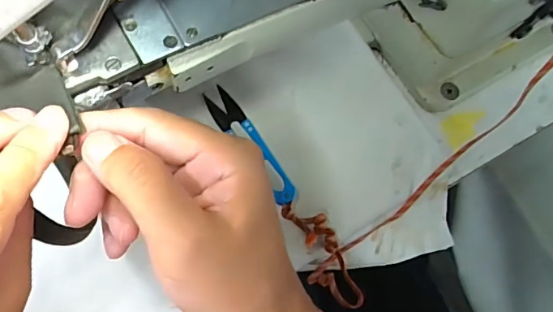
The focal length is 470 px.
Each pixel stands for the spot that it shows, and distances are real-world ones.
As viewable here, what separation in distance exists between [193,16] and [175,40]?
0.015 meters

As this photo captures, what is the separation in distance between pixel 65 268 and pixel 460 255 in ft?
2.004

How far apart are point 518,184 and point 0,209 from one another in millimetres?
589

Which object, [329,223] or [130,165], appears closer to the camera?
[130,165]

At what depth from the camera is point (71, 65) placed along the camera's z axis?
0.665ft

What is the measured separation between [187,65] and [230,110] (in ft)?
0.416

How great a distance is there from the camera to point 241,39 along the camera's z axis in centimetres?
23.0

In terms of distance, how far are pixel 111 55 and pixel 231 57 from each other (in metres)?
0.062

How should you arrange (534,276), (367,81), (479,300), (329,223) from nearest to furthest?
(329,223), (367,81), (534,276), (479,300)

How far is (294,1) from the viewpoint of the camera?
0.229 meters

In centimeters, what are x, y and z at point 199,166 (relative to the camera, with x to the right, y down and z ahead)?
(-3.4, 0.4, 20.5)

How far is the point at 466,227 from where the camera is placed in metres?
0.697

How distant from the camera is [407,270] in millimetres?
514

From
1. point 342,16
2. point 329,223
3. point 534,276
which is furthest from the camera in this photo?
point 534,276

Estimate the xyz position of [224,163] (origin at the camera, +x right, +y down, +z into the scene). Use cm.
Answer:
(-2.3, 0.3, 20.4)

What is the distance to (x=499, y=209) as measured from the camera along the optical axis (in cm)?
63.0

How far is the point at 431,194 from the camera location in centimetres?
37.3

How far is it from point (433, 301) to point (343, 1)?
370 millimetres

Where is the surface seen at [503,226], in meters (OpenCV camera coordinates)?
(0.296, 0.091, 0.633)

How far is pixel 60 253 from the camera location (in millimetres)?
307

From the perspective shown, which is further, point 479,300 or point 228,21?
point 479,300

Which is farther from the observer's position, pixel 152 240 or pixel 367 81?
pixel 367 81

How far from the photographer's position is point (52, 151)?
0.182m
